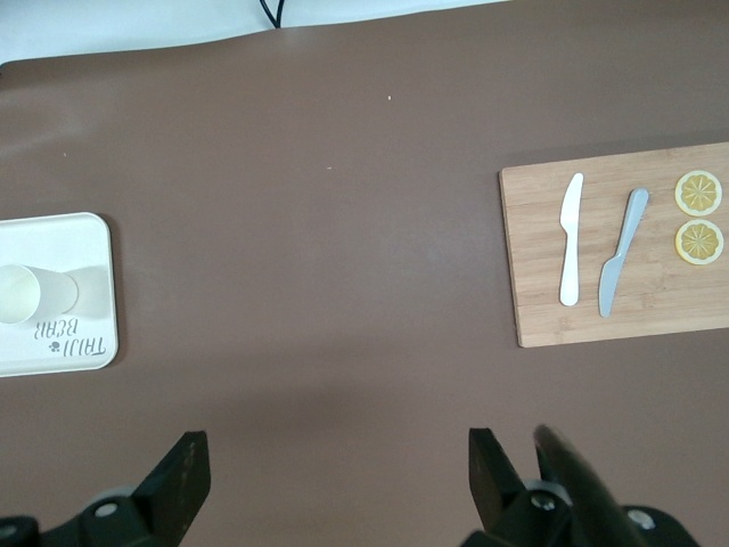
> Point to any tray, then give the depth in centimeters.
(70, 251), 62.0 cm
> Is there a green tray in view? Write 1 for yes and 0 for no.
0
